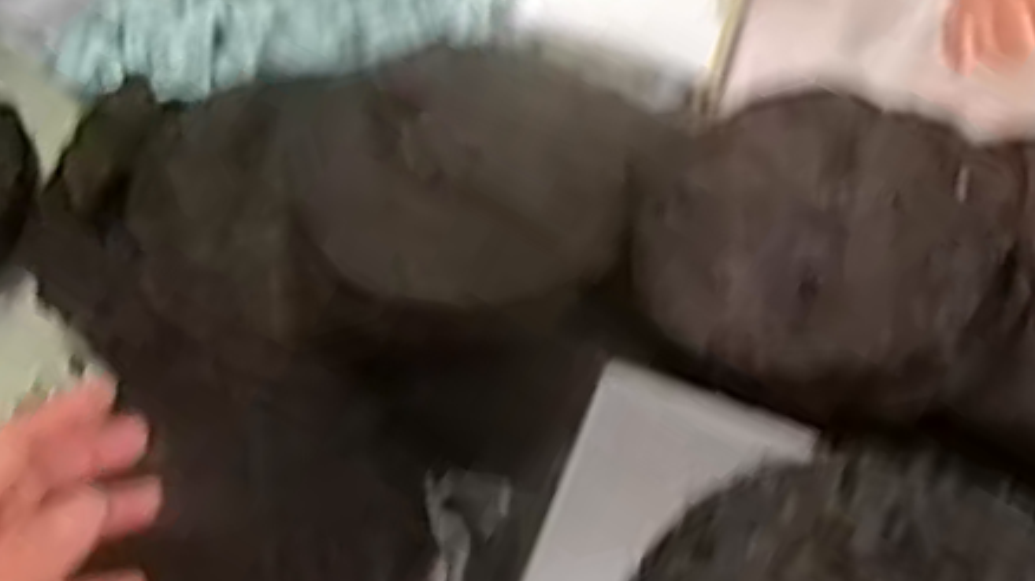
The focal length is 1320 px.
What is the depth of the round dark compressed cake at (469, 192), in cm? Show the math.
Edges: (288, 135), (653, 135)
Real size ≈ 22.2 cm
Apparent size = 653 - 288 = 365 px
Distance from the camera = focal length · real size / apparent size = 1320 · 22.2 / 365 = 80.3 cm
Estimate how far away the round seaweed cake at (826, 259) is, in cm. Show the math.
Edges: (630, 261), (1017, 261)
Real size ≈ 22.3 cm
Apparent size = 1017 - 630 = 387 px
Distance from the camera = focal length · real size / apparent size = 1320 · 22.3 / 387 = 76.1 cm
